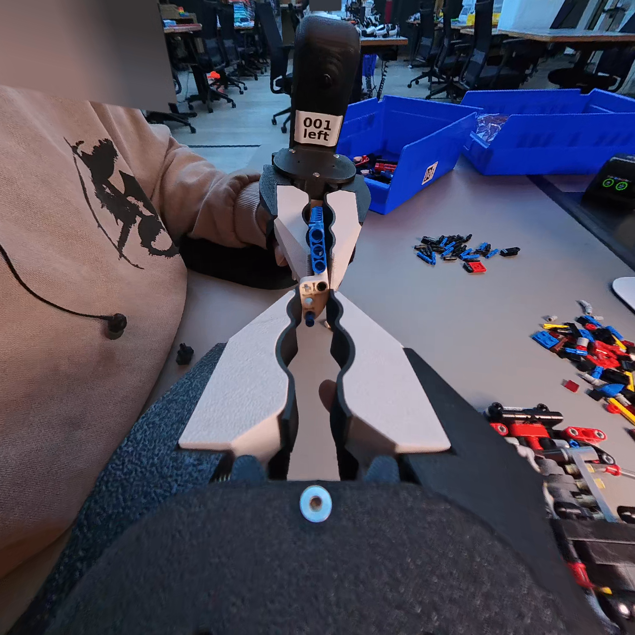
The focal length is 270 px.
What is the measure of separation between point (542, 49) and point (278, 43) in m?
2.529

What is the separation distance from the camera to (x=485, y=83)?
264.8cm

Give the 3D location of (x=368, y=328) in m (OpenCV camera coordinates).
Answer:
(0.020, 0.004, 0.104)

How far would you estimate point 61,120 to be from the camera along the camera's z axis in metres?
0.216

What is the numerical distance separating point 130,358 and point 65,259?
3.37 inches

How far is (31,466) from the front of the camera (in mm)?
155

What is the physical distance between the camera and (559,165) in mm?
516

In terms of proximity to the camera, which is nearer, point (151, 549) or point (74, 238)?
point (151, 549)

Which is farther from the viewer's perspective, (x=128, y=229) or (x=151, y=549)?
(x=128, y=229)

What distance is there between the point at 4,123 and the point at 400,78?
6025 mm

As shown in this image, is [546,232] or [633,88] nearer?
[546,232]

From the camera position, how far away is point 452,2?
4.098m

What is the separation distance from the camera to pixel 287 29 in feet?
12.778

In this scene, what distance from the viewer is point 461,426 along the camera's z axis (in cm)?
6.8

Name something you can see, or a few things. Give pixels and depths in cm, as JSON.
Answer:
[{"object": "blue pin", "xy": [310, 321], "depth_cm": 14.3}, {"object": "white connector", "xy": [312, 295], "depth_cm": 13.8}]

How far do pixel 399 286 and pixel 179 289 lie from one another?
25.7cm

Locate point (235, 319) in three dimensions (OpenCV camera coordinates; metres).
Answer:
(-0.090, 0.002, 0.294)

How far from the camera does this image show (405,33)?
4965mm
